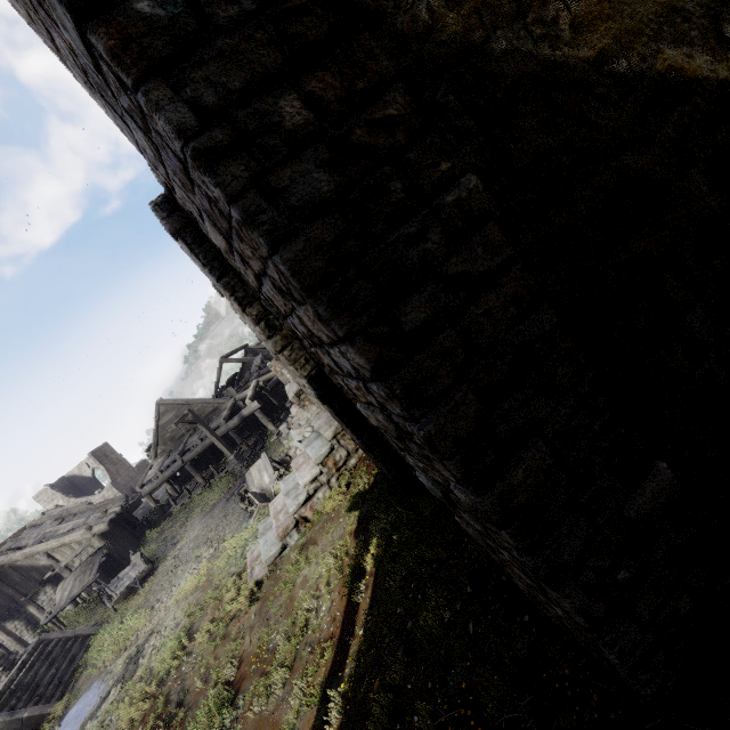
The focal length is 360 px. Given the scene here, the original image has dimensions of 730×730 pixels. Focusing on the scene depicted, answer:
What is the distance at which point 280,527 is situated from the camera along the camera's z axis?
10.7 m

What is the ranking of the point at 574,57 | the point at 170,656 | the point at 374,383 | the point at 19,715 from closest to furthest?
the point at 374,383
the point at 574,57
the point at 170,656
the point at 19,715

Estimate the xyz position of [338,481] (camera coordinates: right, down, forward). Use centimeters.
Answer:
(-82, 356, 1111)

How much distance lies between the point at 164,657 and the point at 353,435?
9005mm

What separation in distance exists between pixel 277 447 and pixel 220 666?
1213cm

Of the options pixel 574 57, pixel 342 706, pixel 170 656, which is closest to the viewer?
pixel 574 57

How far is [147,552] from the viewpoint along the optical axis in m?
19.6

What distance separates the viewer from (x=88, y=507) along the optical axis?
85.3 feet

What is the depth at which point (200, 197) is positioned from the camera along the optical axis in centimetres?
240

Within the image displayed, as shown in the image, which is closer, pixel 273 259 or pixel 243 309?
pixel 273 259

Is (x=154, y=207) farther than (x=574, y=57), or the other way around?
(x=154, y=207)

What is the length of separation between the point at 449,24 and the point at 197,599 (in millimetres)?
14864

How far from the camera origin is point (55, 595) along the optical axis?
2048 centimetres

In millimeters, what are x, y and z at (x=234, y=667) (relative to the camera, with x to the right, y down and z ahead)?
(-3103, 7195, 8672)

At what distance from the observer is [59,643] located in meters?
14.7

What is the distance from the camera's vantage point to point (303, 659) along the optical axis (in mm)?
7152

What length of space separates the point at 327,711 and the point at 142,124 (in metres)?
7.88

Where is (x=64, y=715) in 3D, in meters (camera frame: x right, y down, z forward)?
(-9.46, 11.04, 11.49)

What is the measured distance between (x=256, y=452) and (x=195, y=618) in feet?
40.1

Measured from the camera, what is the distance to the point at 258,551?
459 inches

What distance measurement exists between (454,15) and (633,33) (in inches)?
67.3

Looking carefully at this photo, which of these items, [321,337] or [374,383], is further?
[321,337]

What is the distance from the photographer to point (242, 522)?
48.3 ft
